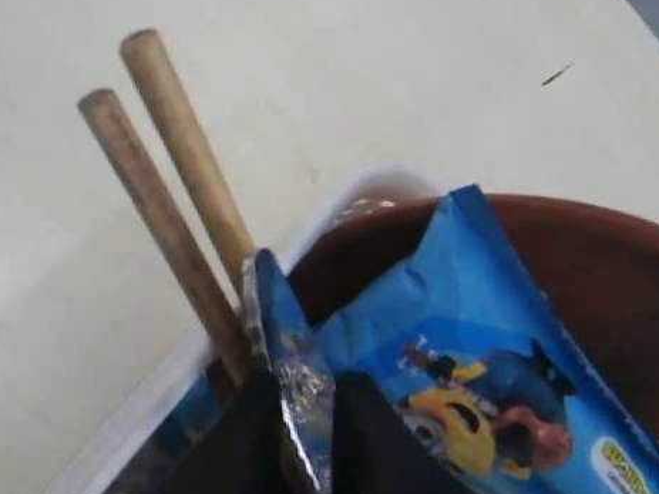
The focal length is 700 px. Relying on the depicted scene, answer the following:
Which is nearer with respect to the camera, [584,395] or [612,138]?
[584,395]

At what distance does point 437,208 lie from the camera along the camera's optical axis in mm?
141

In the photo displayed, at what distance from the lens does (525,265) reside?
5.65 inches

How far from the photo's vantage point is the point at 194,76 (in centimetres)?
24.4

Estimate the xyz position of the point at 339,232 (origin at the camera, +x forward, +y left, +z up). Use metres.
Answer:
(0.157, -0.002, 0.003)

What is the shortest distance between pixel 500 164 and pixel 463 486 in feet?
0.757

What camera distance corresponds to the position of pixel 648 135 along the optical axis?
34.1cm

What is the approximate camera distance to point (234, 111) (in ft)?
0.814

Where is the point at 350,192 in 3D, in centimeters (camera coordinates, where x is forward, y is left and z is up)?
(15.5, -0.5, 1.2)

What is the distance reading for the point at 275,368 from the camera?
12.4cm

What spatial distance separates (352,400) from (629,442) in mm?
71

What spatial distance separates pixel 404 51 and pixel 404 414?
0.593 feet

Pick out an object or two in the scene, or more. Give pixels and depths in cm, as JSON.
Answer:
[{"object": "chopsticks", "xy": [190, 161], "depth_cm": 11.8}, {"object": "chip bag", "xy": [504, 376], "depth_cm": 14.0}]

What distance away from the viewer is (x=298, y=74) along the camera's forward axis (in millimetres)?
263

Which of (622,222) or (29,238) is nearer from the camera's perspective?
(622,222)

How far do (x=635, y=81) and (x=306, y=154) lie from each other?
183 millimetres

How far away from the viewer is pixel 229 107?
248mm

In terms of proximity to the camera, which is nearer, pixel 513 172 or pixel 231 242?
pixel 231 242
